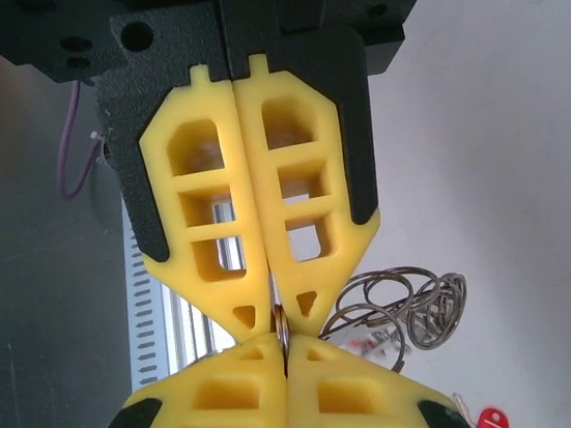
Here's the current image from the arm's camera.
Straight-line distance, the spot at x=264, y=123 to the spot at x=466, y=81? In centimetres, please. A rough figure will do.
44 cm
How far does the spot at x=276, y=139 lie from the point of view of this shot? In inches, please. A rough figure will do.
4 in
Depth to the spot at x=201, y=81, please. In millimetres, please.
79 mm
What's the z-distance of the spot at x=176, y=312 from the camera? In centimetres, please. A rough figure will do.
41 cm
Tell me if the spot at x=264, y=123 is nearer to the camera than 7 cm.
no
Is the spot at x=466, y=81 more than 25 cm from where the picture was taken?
yes
